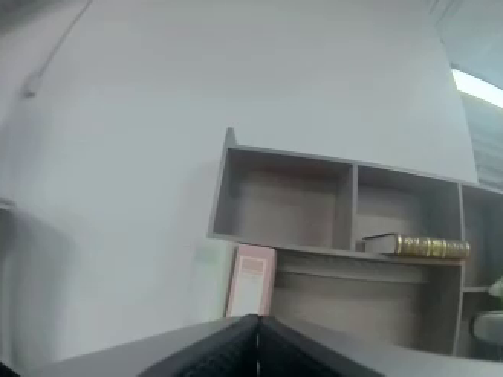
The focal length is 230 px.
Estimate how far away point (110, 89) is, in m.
0.762
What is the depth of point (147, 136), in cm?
70.3
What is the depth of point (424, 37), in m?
0.802
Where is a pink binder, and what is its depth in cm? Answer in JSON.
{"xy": [248, 281], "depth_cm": 34.1}
